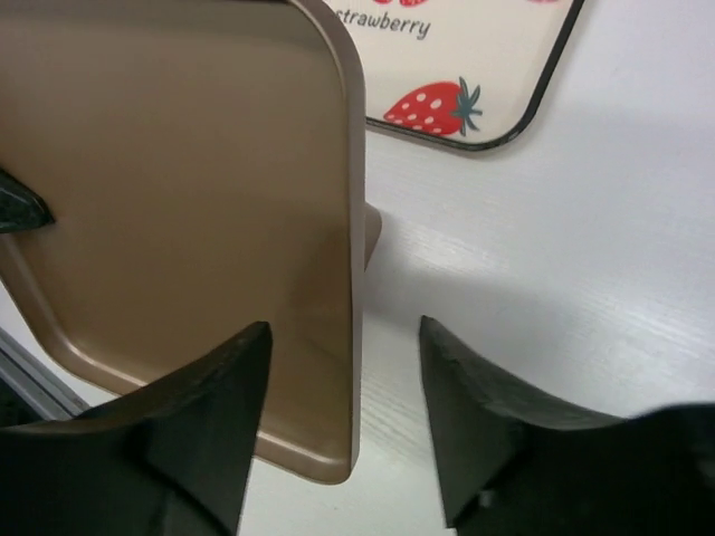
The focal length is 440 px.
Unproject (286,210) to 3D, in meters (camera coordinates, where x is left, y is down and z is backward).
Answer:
(0.024, -0.020, -0.144)

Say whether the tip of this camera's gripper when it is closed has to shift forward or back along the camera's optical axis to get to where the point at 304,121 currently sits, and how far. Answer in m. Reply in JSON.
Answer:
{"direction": "back", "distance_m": 0.024}

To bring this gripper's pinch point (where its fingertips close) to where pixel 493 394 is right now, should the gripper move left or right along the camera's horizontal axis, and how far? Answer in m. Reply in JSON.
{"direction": "right", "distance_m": 0.030}

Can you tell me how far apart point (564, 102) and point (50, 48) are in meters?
0.335

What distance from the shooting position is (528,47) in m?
0.359

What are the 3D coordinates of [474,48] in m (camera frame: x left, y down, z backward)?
(-0.099, -0.193, -0.380)

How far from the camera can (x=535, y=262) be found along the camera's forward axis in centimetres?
33.7

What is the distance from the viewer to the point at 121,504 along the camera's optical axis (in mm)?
61

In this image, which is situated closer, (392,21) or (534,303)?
(534,303)

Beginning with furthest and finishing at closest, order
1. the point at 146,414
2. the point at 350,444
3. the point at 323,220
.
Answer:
the point at 350,444 > the point at 323,220 > the point at 146,414

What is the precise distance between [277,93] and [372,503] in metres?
0.341

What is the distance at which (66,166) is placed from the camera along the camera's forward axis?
17.4 centimetres

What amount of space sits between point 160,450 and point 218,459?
29 mm

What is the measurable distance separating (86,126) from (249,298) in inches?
3.38

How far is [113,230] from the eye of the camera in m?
0.184

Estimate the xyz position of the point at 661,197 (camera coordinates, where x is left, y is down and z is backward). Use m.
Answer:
(-0.213, -0.052, -0.308)

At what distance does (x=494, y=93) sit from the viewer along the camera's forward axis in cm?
36.6

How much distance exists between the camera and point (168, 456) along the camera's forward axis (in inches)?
2.81

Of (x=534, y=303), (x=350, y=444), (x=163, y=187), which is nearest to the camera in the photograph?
(x=163, y=187)

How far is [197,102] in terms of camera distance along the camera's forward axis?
137 millimetres

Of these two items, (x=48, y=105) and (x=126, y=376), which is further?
(x=126, y=376)

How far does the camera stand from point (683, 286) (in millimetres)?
295

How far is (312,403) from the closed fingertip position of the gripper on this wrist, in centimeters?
5.4

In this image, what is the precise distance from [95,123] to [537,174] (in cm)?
30.2

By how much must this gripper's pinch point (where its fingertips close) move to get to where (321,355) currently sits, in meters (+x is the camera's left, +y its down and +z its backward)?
(0.009, 0.013, -0.020)

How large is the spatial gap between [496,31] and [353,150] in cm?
32.7

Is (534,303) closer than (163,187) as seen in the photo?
No
